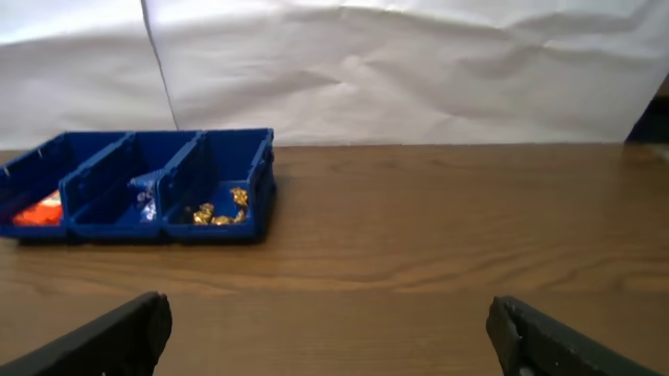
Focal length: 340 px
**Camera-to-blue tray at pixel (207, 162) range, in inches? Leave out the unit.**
17.9

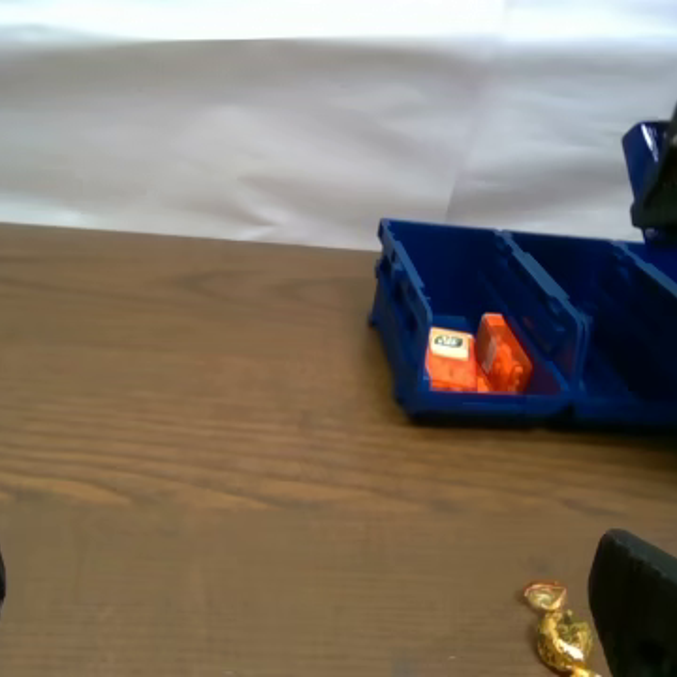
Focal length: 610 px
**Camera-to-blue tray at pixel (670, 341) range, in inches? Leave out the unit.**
16.3

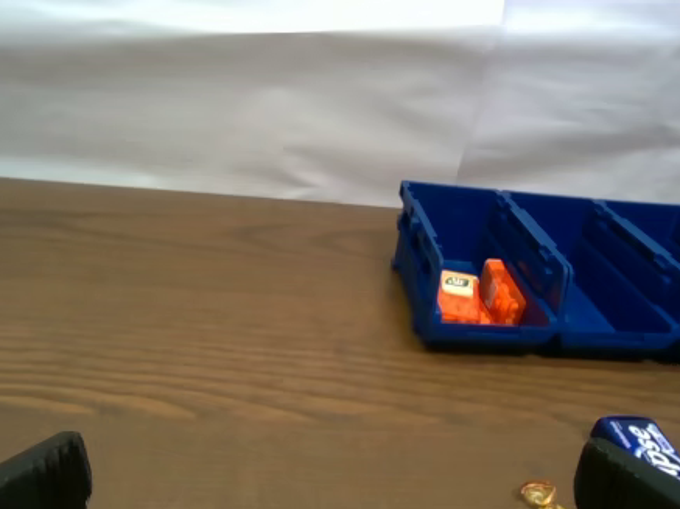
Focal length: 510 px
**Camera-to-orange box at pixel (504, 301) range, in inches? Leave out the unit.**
15.4

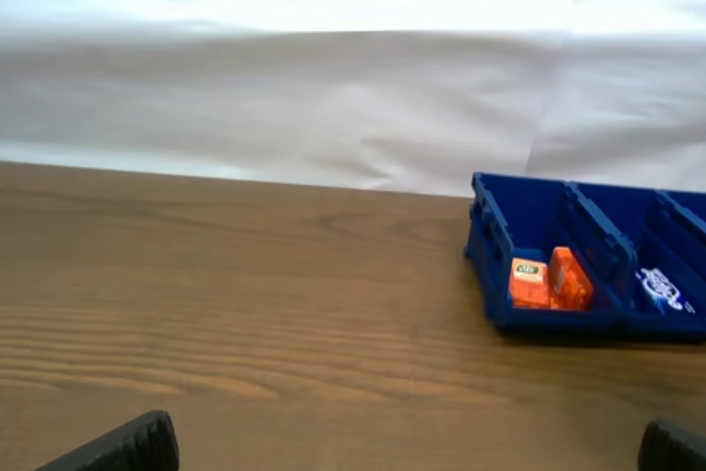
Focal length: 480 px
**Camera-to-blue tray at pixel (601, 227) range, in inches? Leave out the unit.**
15.7

